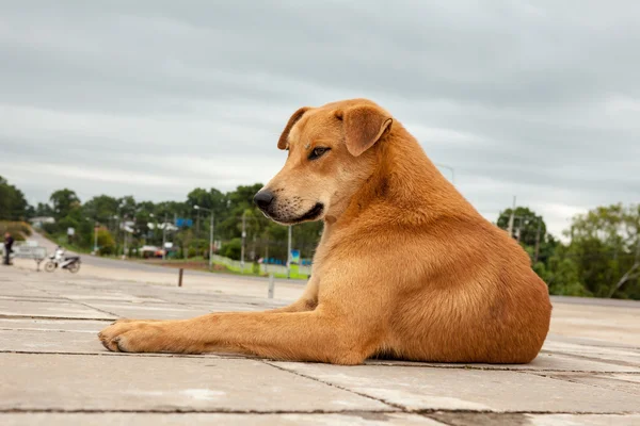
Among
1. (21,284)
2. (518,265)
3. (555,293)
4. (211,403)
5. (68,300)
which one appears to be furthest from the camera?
(555,293)

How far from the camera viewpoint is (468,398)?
307cm

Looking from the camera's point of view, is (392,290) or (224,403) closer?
(224,403)

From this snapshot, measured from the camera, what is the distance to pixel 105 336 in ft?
13.4

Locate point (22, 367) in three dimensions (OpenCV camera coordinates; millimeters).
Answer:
(-1175, 614, 3010)

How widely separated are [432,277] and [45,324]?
2.87 meters

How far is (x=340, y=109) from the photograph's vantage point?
5.00 metres

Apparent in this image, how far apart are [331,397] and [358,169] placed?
7.48 ft

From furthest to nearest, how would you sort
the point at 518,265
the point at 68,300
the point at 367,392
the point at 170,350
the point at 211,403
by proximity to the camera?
1. the point at 68,300
2. the point at 518,265
3. the point at 170,350
4. the point at 367,392
5. the point at 211,403

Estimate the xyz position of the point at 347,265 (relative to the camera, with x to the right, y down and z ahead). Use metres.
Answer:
(0.16, 0.31, 4.46)

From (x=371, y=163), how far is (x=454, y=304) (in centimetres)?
103

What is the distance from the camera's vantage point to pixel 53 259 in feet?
139

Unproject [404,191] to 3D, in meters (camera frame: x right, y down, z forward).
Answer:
(0.53, -0.14, 4.78)

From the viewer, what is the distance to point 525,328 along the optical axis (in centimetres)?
484

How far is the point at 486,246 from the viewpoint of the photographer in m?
4.80

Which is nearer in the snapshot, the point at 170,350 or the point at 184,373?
the point at 184,373

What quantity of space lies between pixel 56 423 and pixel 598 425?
1795 mm

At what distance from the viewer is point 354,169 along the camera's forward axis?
4840mm

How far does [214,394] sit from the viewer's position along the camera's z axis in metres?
2.66

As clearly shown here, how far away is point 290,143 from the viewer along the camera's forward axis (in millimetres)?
5086

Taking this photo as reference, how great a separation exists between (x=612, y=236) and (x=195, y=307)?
253 feet

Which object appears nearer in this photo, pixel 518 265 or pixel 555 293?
pixel 518 265

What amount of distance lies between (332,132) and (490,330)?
1600 mm
